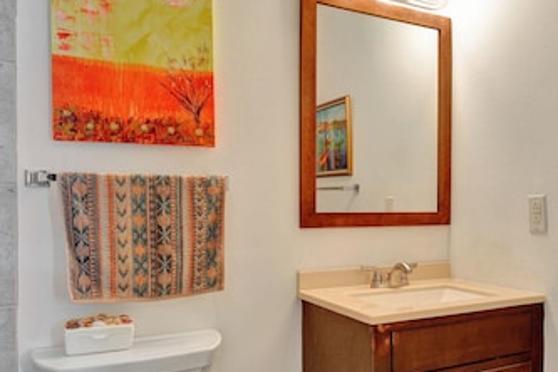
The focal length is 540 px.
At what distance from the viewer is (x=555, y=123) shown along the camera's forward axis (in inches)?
63.5

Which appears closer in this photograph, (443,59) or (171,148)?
(171,148)

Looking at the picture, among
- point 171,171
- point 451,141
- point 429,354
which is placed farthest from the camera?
point 451,141

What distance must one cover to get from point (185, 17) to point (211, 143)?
1.26 feet

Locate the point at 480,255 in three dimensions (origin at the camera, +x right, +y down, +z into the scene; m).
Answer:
(0.76, 0.26, 1.93)

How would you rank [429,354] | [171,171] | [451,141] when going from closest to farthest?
[429,354]
[171,171]
[451,141]

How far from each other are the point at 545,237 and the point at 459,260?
18.1 inches

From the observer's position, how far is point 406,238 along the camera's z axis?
6.76 feet

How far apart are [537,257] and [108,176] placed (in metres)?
1.34

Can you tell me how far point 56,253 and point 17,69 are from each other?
0.51 m

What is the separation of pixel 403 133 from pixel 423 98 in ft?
0.56

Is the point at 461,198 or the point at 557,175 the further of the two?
the point at 461,198

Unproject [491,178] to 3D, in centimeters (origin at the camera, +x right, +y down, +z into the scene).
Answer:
(78, -3, 188)

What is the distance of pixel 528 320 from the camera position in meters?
1.61

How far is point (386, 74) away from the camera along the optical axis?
2056 millimetres

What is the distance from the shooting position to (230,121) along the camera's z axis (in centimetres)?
183

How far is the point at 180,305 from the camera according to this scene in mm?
1728

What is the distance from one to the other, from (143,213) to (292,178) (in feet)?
1.70

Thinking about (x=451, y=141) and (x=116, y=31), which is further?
(x=451, y=141)

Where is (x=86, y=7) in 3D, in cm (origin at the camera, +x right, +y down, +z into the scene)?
(-52, -49, 167)

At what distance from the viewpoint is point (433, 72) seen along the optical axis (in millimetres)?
2107

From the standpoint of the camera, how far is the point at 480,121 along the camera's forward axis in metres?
1.95

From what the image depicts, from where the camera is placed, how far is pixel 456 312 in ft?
4.90
